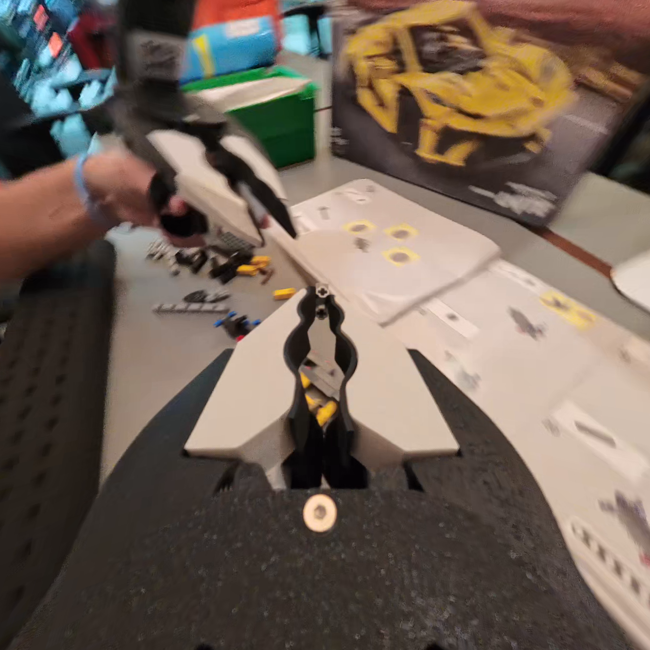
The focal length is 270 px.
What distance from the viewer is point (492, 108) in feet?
1.00

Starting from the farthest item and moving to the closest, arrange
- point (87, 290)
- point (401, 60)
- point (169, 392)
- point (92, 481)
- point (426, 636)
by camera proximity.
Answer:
point (401, 60)
point (87, 290)
point (169, 392)
point (92, 481)
point (426, 636)

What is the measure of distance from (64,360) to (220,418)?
28.6 centimetres

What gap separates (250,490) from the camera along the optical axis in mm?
56

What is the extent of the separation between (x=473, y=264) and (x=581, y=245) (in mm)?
140

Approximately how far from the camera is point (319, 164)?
50.2 centimetres

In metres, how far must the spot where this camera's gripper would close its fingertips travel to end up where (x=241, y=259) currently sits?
0.23

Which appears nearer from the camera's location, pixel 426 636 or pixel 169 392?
pixel 426 636

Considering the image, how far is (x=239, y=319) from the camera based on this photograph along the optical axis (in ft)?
0.90

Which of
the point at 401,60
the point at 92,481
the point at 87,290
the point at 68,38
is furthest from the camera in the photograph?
the point at 68,38

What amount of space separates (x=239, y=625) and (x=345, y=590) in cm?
1.5

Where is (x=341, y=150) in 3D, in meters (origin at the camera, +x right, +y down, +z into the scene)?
(0.029, -0.317, 0.495)

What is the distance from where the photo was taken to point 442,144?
0.36 m

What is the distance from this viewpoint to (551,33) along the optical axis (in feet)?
0.80

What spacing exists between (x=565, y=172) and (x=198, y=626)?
423 millimetres

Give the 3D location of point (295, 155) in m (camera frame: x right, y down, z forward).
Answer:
(-0.054, -0.310, 0.499)

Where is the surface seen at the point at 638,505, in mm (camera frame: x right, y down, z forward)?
(192, 111, 167)

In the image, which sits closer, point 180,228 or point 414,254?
point 180,228

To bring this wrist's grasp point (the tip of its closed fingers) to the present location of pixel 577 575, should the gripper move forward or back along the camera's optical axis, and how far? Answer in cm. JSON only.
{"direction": "back", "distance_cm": 10.7}

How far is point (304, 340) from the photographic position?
0.10m

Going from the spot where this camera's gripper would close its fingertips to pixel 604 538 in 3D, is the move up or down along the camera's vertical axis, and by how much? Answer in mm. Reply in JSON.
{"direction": "down", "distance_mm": 140}

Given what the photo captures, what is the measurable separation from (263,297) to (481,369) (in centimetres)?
22.9

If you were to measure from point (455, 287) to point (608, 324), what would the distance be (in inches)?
5.15

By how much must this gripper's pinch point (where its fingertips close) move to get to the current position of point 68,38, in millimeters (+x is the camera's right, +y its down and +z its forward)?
(-1893, -2101, 1864)

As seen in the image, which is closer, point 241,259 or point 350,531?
point 350,531

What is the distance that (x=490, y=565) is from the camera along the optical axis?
43 millimetres

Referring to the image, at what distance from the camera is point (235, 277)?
0.34 metres
